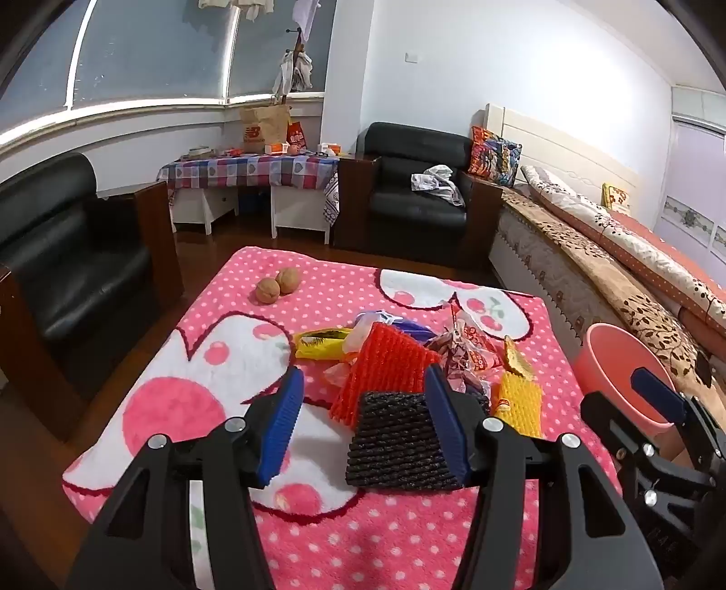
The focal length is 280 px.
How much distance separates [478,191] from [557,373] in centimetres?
129.8

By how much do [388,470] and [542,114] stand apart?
250.3 cm

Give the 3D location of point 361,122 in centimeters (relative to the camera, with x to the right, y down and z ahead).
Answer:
(-1.5, -133.3, 180.5)

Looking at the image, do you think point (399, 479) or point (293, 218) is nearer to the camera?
point (399, 479)

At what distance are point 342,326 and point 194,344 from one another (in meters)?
0.178

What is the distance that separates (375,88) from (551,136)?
1413 mm

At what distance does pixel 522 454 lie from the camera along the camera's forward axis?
58 mm

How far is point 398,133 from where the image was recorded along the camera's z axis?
1699 mm

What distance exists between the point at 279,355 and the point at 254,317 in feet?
0.237

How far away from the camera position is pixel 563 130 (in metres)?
1.514

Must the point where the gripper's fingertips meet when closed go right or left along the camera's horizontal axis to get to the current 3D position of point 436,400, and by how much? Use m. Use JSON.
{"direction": "right", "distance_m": 0.028}

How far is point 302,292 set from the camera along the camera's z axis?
1.260 ft

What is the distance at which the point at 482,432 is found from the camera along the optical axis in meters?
0.070

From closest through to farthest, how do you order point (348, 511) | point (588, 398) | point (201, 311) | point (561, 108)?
point (588, 398) → point (348, 511) → point (201, 311) → point (561, 108)

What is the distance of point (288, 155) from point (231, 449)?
1731 millimetres

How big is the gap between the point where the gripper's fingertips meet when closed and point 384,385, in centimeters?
8.2

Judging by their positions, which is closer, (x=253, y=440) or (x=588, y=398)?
(x=253, y=440)

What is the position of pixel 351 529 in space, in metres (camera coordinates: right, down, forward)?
(-0.009, 0.162, 0.146)

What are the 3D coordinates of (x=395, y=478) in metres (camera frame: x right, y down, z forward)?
(0.023, 0.129, 0.170)

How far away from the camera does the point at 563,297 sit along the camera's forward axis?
792 millimetres

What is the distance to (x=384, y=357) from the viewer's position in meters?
0.210

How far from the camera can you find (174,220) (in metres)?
1.679

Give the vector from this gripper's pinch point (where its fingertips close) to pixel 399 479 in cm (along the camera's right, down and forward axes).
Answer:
(2.6, 9.5, 4.0)

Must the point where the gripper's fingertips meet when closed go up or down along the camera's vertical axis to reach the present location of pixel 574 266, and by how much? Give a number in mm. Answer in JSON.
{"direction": "up", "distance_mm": 145}

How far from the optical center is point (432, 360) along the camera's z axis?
0.659ft

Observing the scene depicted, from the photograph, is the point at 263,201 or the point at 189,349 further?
the point at 263,201

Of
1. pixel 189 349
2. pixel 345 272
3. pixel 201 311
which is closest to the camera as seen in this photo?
pixel 189 349
